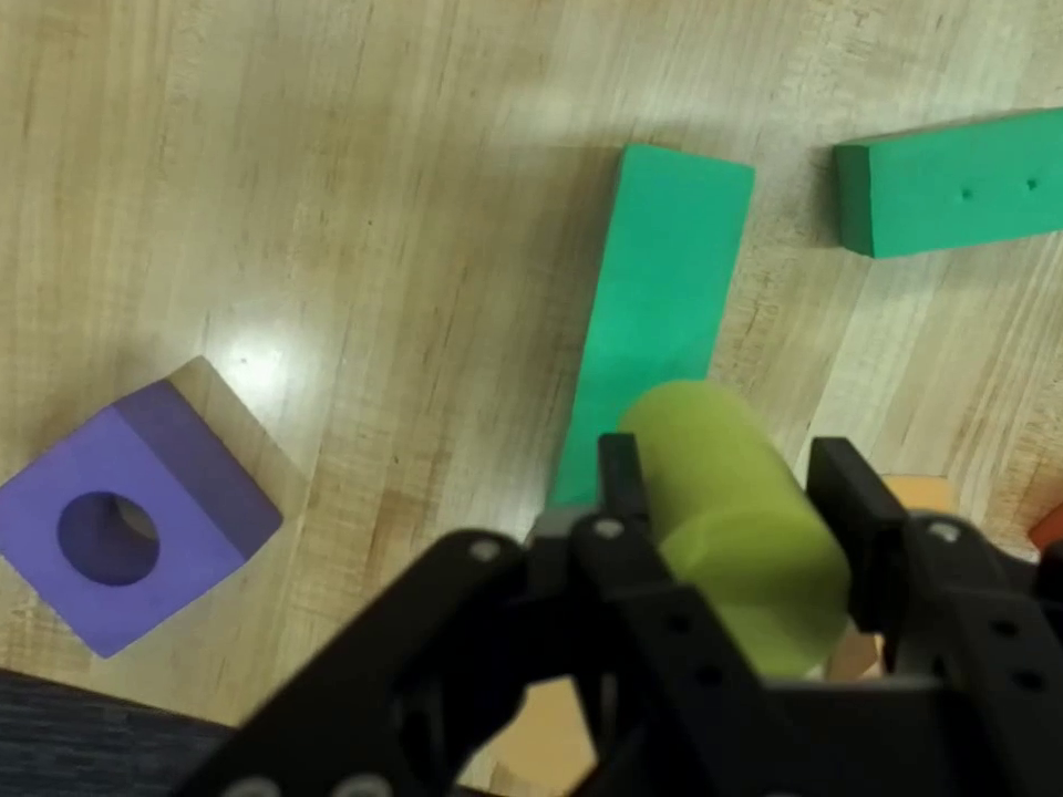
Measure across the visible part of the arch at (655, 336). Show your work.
Physical size ≈ 3.6 cm
Edges: (589, 322), (713, 349)
Apparent size = √((713 − 589)² + (349 − 322)²) = 127 px
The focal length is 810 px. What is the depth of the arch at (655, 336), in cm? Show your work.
Distance = focal length × physical size / apparent size = 810 × 3.6 / 127 = 23.0 cm
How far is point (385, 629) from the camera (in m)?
0.10
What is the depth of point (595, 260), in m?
0.31
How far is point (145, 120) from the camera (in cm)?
30.1
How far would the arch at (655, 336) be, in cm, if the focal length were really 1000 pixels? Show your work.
Distance = focal length × physical size / apparent size = 1000 × 3.6 / 127 = 28.3 cm
